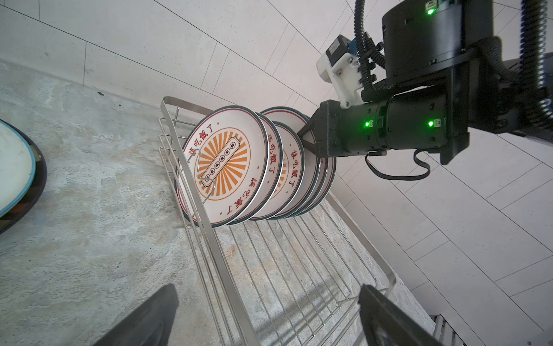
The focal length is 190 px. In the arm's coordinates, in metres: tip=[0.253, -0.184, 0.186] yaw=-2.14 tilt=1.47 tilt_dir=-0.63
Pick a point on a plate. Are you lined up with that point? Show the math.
Plate: at (225, 149)
Going straight down, the gripper lands: below the image
Gap right in the image ≈ -0.037 m
Gap up in the image ≈ 0.234 m
Image right, in the arm's axes = (cos(yaw), sin(yaw)) = (cos(-2.14), sin(-2.14)) = (-0.539, -0.842)
Image up, in the arm's axes = (-sin(yaw), cos(yaw)) = (0.842, -0.539)
Move = gap right · image right + gap up · image up = -0.037 · (-0.539, -0.842) + 0.234 · (0.842, -0.539) = (0.217, -0.095) m
New position = tip + move = (0.253, -0.184) + (0.217, -0.095) = (0.470, -0.279) m
Length of the move = √(0.217² + (-0.095)²) = 0.237 m
Lined up (within 0.02 m)? 0.237 ≥ 0.02, so no
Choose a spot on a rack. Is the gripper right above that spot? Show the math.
Rack: at (298, 264)
Going straight down, the gripper lands: below the image
Gap right in the image ≈ 0.185 m
Gap up in the image ≈ 0.191 m
Image right, in the arm's axes = (cos(yaw), sin(yaw)) = (cos(-2.14), sin(-2.14)) = (-0.539, -0.842)
Image up, in the arm's axes = (-sin(yaw), cos(yaw)) = (0.842, -0.539)
Move = gap right · image right + gap up · image up = 0.185 · (-0.539, -0.842) + 0.191 · (0.842, -0.539) = (0.061, -0.259) m
New position = tip + move = (0.253, -0.184) + (0.061, -0.259) = (0.314, -0.443) m
Length of the move = √(0.061² + (-0.259)²) = 0.266 m
Lined up (within 0.02 m)? 0.266 ≥ 0.02, so no
